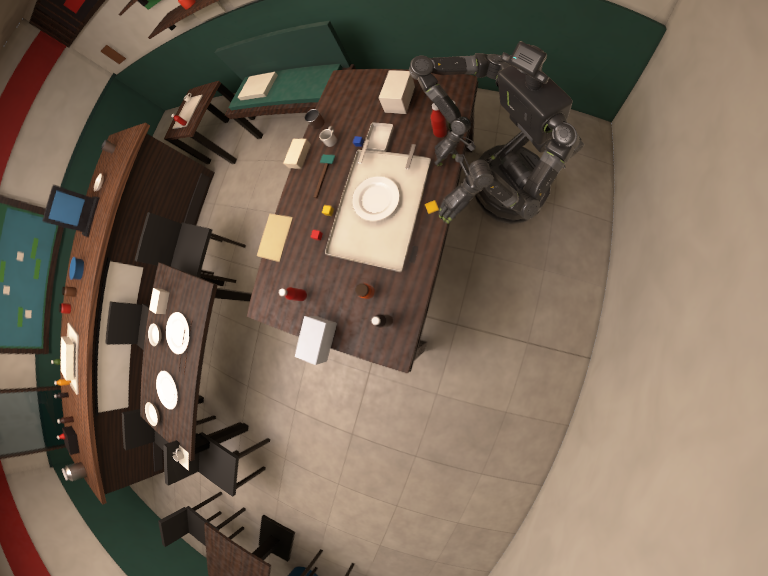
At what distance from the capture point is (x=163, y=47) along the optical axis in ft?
5.991

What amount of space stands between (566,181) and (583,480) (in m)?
2.000

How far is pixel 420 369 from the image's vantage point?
198.4 cm

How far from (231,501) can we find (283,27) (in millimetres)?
4445

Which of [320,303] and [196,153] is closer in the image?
[320,303]

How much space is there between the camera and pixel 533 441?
5.676 feet

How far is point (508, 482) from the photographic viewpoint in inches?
68.13

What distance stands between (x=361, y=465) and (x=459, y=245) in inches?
69.97

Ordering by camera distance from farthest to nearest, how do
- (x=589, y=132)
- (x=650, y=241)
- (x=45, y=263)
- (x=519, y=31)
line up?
(x=45, y=263), (x=589, y=132), (x=519, y=31), (x=650, y=241)

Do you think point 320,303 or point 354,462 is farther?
point 354,462

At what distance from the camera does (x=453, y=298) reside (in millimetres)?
1980

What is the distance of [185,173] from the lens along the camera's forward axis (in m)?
2.329

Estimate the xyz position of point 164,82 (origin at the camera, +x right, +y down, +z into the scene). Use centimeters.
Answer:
(-283.9, -265.8, 249.9)

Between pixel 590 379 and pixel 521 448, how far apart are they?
67.2 cm

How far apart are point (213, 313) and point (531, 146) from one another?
3063 millimetres

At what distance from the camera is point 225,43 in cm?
190.1

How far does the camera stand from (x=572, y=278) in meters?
1.785

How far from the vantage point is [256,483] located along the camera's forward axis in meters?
2.215

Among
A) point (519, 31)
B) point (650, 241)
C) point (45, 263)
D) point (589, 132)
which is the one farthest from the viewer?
point (45, 263)

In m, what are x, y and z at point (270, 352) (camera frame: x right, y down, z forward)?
(-0.920, 0.523, 2.283)

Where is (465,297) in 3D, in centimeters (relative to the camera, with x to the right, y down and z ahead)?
(54.5, 6.4, 196.1)

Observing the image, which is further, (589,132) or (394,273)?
(589,132)

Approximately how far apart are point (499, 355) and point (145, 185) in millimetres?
3156
